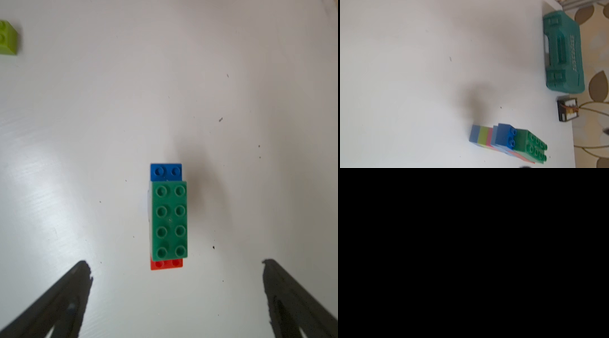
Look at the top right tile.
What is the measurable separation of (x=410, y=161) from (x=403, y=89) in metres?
0.102

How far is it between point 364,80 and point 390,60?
4.9 centimetres

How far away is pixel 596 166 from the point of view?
0.849 m

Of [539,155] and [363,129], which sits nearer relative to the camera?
[363,129]

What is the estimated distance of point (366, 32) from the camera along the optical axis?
233 millimetres

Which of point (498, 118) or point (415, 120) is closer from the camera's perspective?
point (415, 120)

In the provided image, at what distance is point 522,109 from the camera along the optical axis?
1.825 ft

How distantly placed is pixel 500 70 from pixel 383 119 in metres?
0.312

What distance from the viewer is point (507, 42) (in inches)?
20.55

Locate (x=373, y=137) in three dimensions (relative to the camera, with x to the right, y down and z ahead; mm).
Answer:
(-136, 69, 237)

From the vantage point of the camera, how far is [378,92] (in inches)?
9.61

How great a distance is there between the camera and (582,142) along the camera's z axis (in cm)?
87.4

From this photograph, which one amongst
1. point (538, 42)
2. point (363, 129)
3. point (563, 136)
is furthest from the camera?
point (563, 136)

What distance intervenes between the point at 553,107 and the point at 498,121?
31.7 centimetres

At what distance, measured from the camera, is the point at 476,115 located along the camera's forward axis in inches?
16.08

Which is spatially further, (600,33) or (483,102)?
(600,33)

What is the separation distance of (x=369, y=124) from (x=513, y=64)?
0.398 m

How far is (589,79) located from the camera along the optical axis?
86.9 cm

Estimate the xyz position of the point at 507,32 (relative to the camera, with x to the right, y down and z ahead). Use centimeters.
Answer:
(7.8, -12.7, 52.5)

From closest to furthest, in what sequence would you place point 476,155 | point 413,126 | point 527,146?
point 413,126, point 527,146, point 476,155

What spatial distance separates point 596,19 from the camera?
0.862 m

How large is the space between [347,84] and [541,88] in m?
0.570

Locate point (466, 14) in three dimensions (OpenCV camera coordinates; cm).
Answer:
(-1.9, -13.8, 40.4)
